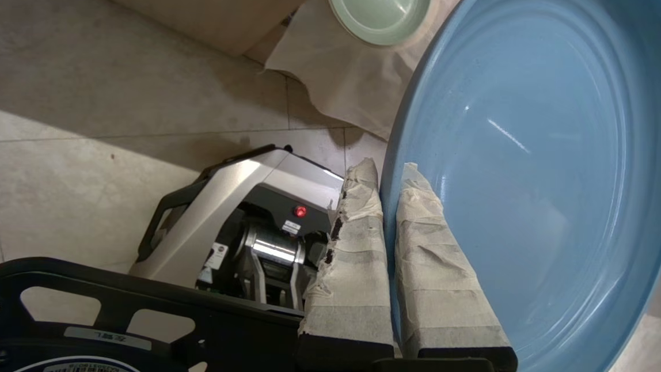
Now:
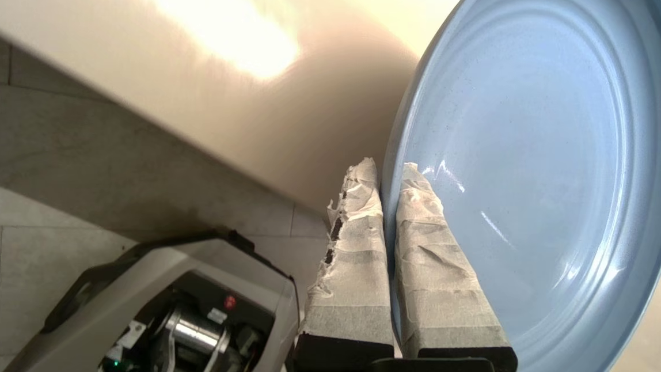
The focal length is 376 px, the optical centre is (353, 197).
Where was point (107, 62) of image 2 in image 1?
out of view
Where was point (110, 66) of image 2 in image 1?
out of view
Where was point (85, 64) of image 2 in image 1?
out of view
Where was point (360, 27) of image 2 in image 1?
out of view
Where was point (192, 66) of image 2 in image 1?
out of view
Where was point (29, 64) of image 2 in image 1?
out of view
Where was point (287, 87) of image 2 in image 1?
out of view
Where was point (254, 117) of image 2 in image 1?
out of view
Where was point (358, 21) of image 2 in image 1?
out of view
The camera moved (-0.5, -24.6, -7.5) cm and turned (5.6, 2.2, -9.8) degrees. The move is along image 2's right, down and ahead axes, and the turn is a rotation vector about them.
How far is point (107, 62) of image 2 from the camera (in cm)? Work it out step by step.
Same point in image 1: out of view, so can't triangulate
Depth: about 17.8 cm
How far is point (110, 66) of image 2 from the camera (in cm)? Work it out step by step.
Same point in image 1: out of view, so can't triangulate
Depth: about 17.9 cm
